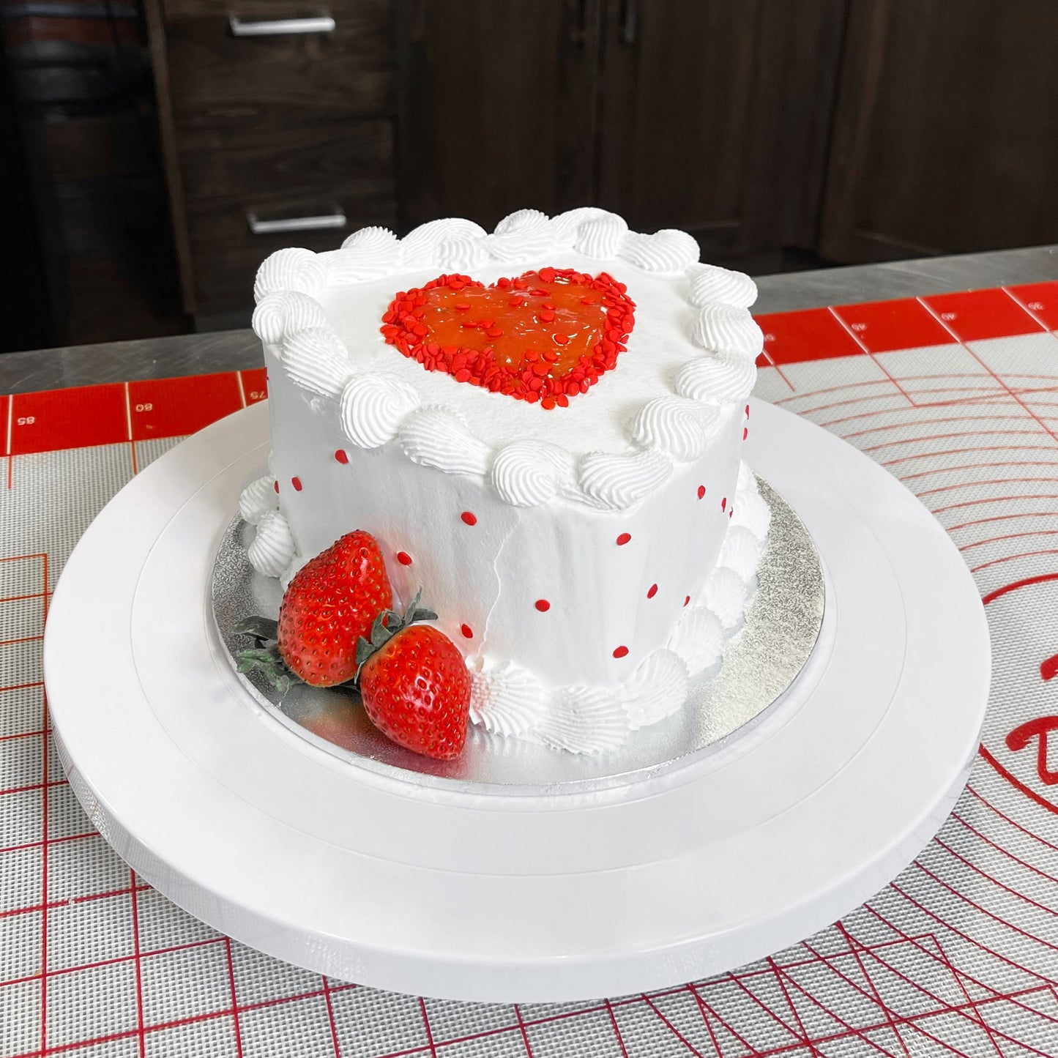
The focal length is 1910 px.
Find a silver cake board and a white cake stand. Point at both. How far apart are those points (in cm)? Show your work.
Silver cake board: pixel (546, 766), depth ≈ 55.5 cm
White cake stand: pixel (514, 853), depth ≈ 52.5 cm
Difference in the image plane ≈ 2.2 cm
Depth difference = 55.5 - 52.5 = 3.0 cm
Straight-line distance = √(difference in the image plane² + depth difference²) = √(2.2² + 3.0²) = 3.7 cm
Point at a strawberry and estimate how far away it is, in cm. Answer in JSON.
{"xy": [416, 684], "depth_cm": 54.0}
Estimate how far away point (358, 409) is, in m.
0.555
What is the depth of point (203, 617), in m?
0.602
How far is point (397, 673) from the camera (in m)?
0.541
